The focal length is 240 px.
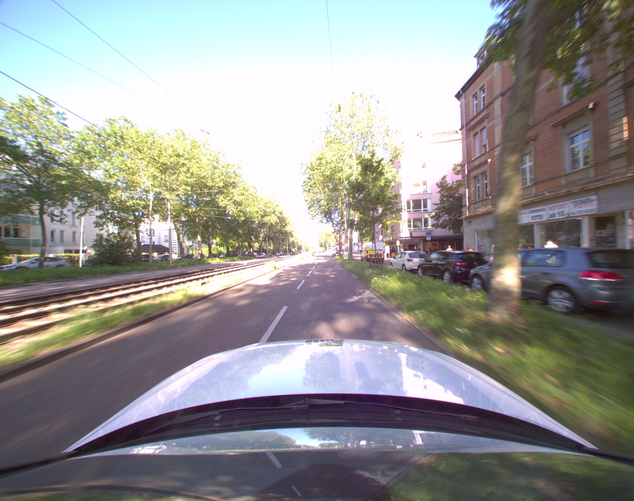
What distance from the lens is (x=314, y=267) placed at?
21.3 m

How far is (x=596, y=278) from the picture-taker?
455 cm

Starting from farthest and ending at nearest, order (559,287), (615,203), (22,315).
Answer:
1. (615,203)
2. (22,315)
3. (559,287)

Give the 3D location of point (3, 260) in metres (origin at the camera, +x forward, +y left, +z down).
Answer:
(16.62, 22.29, 0.80)

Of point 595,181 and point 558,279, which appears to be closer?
point 558,279

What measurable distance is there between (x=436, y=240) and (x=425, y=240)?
60.4 inches

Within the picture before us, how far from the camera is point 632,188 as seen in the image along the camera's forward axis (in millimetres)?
9955

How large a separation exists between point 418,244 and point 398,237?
14.2 feet

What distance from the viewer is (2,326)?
544 centimetres

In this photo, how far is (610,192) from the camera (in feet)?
35.1

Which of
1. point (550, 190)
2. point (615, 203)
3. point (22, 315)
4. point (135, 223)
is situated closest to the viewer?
point (22, 315)

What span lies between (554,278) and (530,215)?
12.8 m

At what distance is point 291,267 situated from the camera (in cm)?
2150

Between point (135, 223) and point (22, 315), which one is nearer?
point (22, 315)

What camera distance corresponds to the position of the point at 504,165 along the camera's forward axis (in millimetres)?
4170

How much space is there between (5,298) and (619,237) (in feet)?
86.7

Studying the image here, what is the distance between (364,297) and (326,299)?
4.10ft

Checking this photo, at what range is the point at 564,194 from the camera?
12.5 metres

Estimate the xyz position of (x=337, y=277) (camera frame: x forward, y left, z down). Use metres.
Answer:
(13.22, -0.88, 1.58)

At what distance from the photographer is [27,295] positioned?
9.20m

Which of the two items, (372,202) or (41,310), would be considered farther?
(372,202)

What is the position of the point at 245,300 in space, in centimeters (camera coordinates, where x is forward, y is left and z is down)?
(741, 237, 159)

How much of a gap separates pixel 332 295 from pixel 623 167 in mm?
13823
